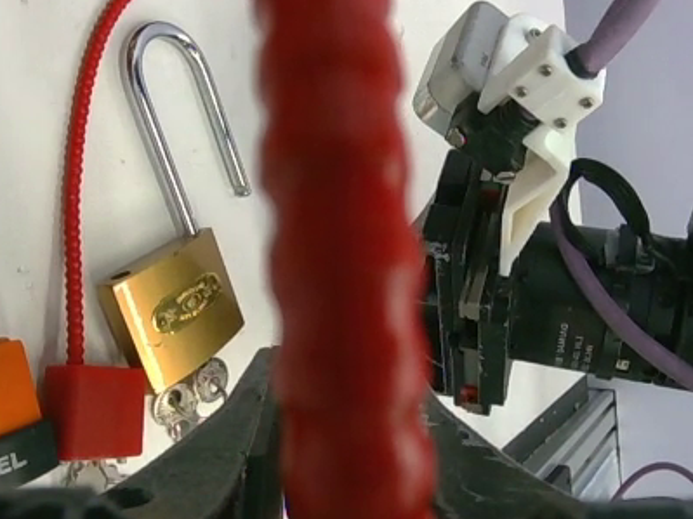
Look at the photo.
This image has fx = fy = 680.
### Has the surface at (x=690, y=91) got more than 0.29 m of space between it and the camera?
Yes

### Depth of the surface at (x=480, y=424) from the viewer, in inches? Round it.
20 in

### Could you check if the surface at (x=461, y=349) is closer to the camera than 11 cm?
No

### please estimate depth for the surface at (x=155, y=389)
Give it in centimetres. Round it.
25 cm

